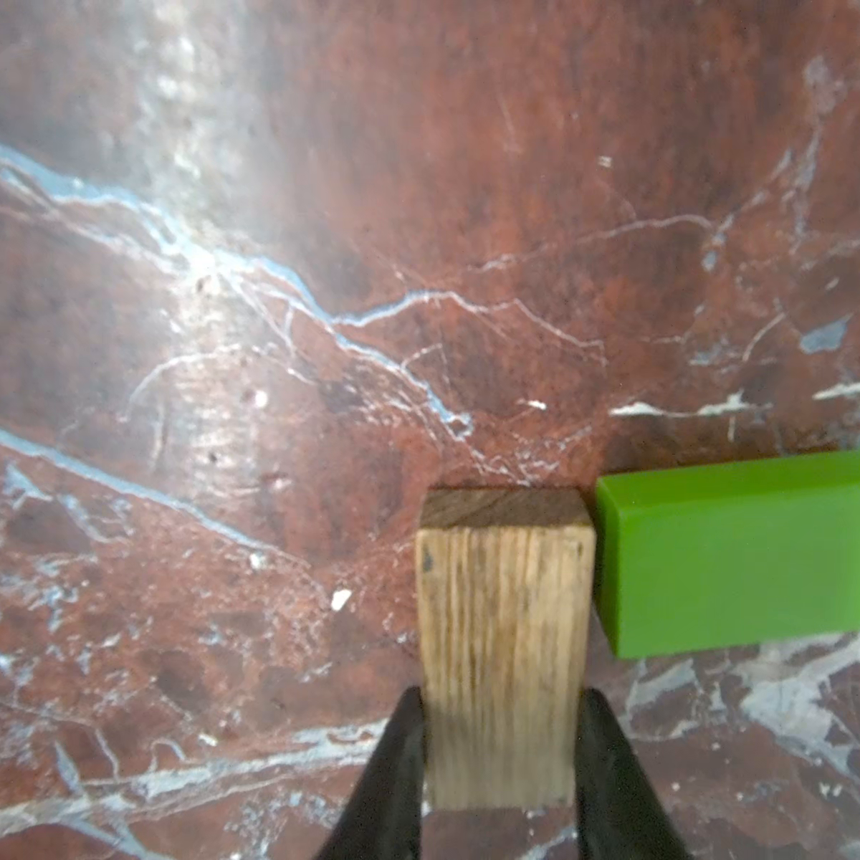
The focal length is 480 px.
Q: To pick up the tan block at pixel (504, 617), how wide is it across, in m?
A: 0.029 metres
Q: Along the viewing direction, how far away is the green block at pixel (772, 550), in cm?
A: 8.4 centimetres
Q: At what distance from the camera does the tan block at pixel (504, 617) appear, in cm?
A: 8.2 centimetres
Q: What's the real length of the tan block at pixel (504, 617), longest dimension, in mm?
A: 58 millimetres
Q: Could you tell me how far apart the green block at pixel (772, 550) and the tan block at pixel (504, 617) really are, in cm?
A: 4.8 centimetres
